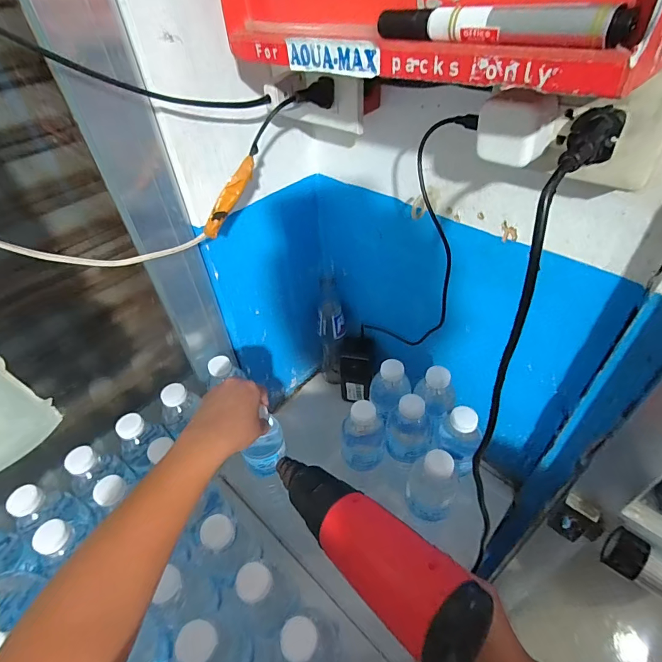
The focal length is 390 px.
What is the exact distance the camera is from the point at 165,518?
308 mm

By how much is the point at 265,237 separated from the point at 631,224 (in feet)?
1.306

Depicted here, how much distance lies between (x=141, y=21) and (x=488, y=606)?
55.1 centimetres

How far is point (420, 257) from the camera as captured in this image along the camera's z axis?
1.621 feet

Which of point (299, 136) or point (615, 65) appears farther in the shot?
point (299, 136)

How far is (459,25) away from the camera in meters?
0.213

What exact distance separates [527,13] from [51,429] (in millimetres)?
575

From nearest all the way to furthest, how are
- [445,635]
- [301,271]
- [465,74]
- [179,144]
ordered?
[465,74] → [445,635] → [179,144] → [301,271]

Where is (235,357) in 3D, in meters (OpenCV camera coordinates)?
(-0.152, 0.042, 0.615)

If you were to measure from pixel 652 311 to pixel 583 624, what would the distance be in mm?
1311

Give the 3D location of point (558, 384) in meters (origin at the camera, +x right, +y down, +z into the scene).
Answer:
(0.267, 0.062, 0.454)

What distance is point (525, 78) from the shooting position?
198 millimetres

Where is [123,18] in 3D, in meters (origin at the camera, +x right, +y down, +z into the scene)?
(-0.171, -0.258, 0.320)

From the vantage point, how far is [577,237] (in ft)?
1.153

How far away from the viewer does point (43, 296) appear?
61.3 centimetres

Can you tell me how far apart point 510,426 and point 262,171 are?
48.2cm

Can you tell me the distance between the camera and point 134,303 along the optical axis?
783 mm

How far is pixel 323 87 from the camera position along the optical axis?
373mm

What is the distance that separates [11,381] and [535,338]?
570 mm

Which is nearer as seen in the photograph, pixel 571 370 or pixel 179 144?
pixel 179 144

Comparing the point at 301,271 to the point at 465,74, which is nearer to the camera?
the point at 465,74

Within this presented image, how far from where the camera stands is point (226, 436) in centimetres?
37.2

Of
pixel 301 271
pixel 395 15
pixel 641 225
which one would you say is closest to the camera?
pixel 395 15
